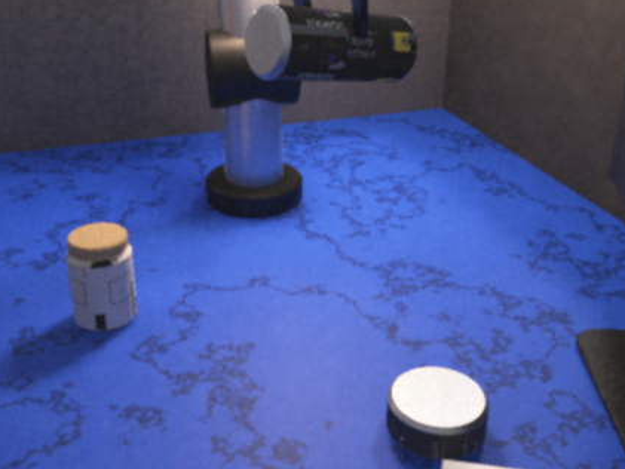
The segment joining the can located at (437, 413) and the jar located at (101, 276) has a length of 34.8cm.
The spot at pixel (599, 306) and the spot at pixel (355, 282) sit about 26.7cm from each other.
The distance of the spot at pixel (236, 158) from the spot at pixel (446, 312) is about 36.1cm.
